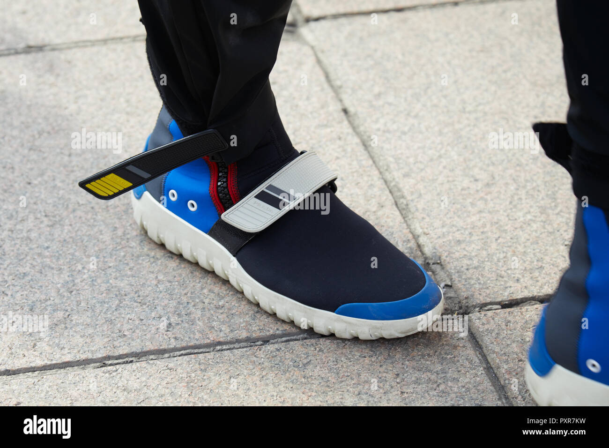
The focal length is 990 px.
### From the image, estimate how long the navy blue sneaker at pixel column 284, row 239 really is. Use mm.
Approximately 274 mm.

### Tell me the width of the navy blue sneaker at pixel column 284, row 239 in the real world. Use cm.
It's about 11.7 cm across.

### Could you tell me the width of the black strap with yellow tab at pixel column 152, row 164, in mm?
21 mm, roughly.

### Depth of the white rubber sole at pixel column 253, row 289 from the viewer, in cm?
76.7 cm.

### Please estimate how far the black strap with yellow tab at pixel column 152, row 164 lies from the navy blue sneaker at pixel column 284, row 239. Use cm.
It's about 11.6 cm.

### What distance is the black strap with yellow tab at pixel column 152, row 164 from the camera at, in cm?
The depth is 75.3 cm.

